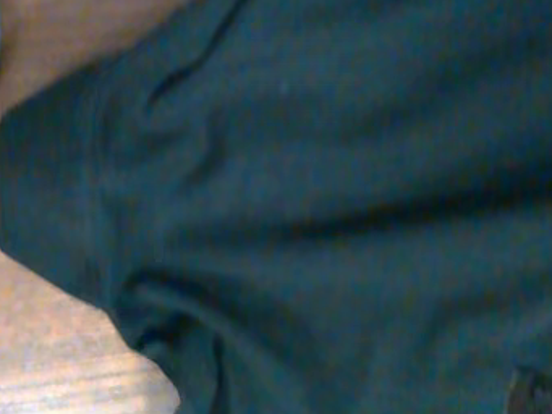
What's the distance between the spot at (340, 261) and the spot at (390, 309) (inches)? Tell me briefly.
I get 1.3 in.
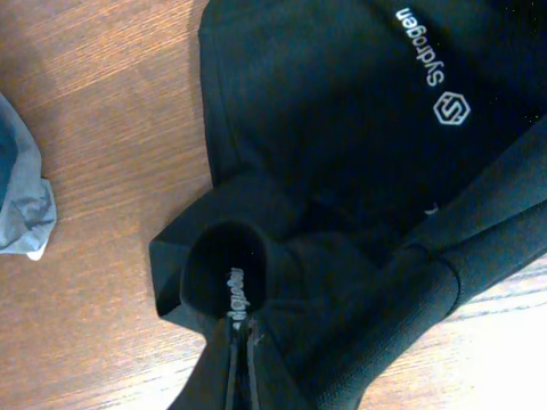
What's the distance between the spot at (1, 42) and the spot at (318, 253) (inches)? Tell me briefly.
I get 12.8 in.
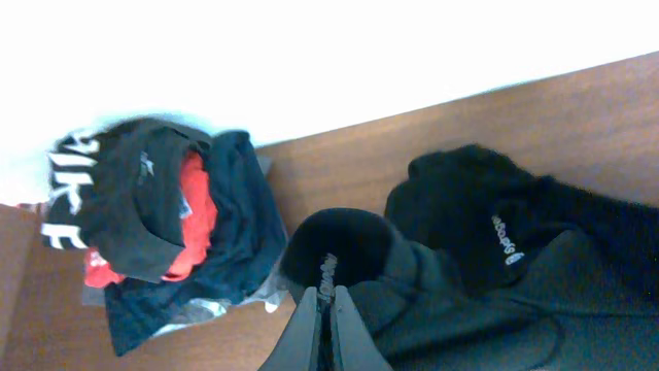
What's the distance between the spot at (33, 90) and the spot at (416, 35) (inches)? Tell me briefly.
I get 18.5 in.
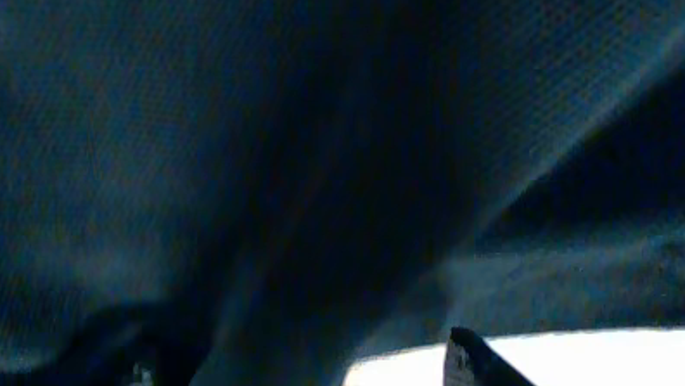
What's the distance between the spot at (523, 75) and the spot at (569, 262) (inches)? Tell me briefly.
I get 1.5 in.
